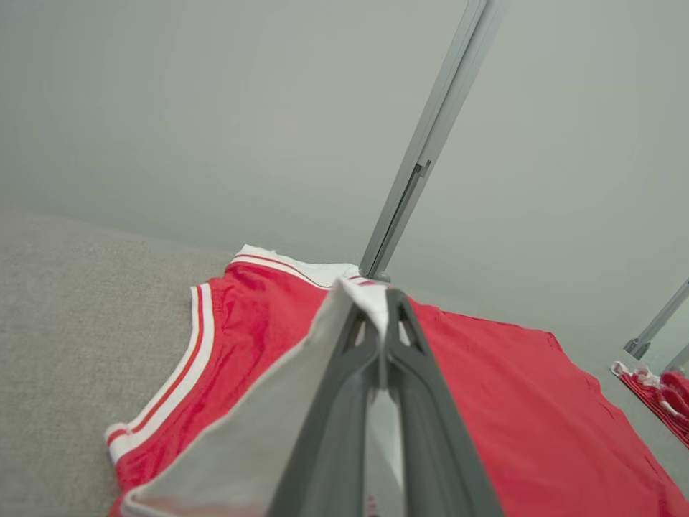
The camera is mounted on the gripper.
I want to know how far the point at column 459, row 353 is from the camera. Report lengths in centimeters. 34.4
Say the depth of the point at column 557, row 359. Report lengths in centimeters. 40.8
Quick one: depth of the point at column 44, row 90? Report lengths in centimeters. 54.8
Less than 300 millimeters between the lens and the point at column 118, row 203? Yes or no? no
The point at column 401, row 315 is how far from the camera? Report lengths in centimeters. 9.4
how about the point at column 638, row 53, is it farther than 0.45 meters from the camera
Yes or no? yes
